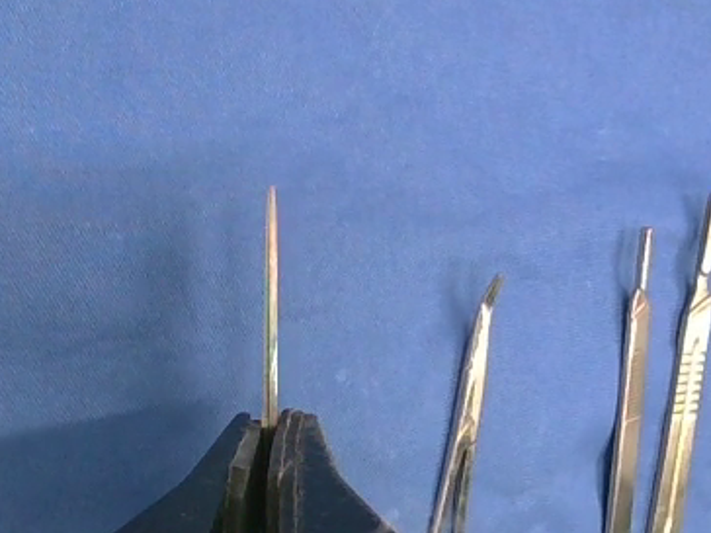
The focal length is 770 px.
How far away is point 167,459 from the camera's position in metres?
0.158

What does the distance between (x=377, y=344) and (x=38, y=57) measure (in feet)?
0.311

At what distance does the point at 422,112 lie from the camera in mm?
185

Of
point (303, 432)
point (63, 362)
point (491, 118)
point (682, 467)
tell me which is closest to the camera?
point (303, 432)

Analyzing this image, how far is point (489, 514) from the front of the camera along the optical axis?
0.651 feet

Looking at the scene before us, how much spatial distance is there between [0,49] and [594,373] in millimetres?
165

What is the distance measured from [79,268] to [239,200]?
0.036 meters

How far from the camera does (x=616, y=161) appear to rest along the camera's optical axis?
21.4 cm

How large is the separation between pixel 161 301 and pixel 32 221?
0.030 metres

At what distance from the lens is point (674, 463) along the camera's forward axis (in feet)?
0.757

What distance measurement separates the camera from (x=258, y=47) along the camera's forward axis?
0.166 meters

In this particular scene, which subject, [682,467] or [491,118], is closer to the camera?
[491,118]

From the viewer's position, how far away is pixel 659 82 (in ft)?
0.726

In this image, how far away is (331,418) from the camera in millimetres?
176

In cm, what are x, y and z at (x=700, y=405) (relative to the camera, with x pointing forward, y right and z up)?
(23.3, 10.3, -4.2)

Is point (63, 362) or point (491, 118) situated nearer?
point (63, 362)

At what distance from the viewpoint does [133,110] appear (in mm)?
154

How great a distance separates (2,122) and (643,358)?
0.569 feet

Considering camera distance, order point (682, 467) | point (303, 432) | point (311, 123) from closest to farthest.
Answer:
point (303, 432) < point (311, 123) < point (682, 467)

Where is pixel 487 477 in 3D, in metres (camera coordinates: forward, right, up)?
(0.197, 0.034, -0.055)

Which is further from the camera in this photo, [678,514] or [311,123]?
[678,514]

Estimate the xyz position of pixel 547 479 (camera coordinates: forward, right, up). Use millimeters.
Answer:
(207, 52, -58)

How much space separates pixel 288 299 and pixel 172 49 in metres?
0.057
